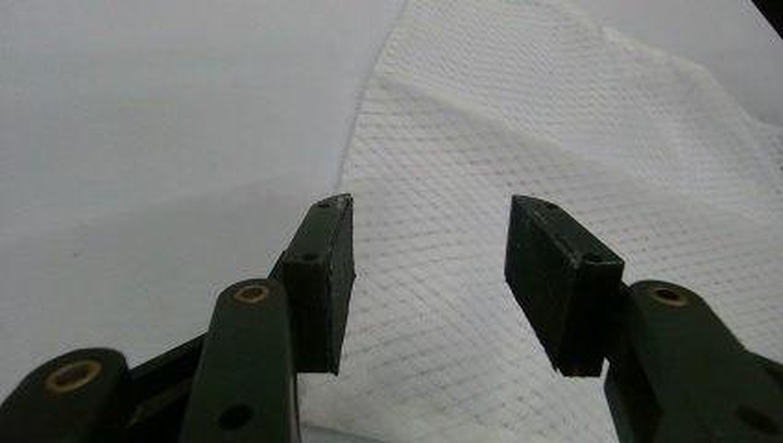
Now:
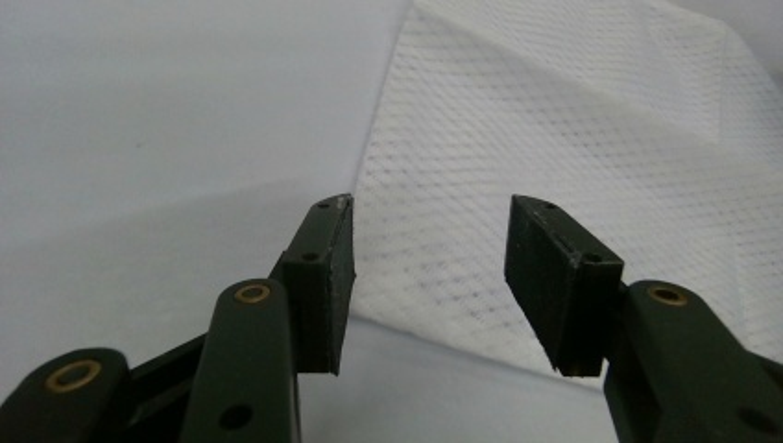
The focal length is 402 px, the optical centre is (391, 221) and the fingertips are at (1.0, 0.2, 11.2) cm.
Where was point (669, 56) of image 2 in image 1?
[645, 103]
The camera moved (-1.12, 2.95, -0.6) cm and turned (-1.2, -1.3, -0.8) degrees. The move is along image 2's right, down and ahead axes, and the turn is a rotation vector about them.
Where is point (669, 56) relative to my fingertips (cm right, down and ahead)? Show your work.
Match in image 1: (645, 103)
Lens distortion: small
Without the rotation = (645, 103) rotated by (1.2, 1.3, 0.8) degrees = (661, 96)
Shift in y = 96 - 56 = 40 px
Pixels from centre = 96 - 221 = -125 px
Depth = (focal length * move down - pixels from centre * move ahead) / shift = (402 * 2.95 - (-125) * (-0.6)) / 40 = (1185.9 - 75) / 40 = 1110.9 / 40 = 27.8 cm
Right of the camera ≈ 19.5 cm
Down from the camera ≈ -11.6 cm
Offset = (right, down, depth) - fingertips = (19.5, -11.6, 27.8) - (1.0, 0.2, 11.2) = (18.5, -11.8, 16.6) cm
Between the fingers? no
